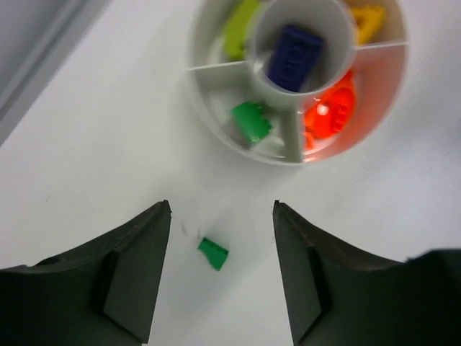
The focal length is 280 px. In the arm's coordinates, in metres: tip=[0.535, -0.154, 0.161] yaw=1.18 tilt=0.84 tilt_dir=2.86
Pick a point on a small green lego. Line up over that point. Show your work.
Small green lego: at (248, 118)
Where the gripper would land: (243, 186)
Error right in the image ≈ 0.011 m
Error up in the image ≈ 0.058 m
Image right, in the arm's axes = (cos(yaw), sin(yaw)) = (cos(1.18), sin(1.18)) = (0.381, 0.925)
Image up, in the arm's axes = (-sin(yaw), cos(yaw)) = (-0.925, 0.381)
Move = error right × image right + error up × image up = 0.011 × (0.381, 0.925) + 0.058 × (-0.925, 0.381) = (-0.049, 0.032) m
New position = tip + move = (0.535, -0.154) + (-0.049, 0.032) = (0.486, -0.122) m
Length of the move = √((-0.049)² + 0.032²) = 0.059 m
Lined up before the move (within 0.02 m)? 0.059 ≥ 0.02, so no
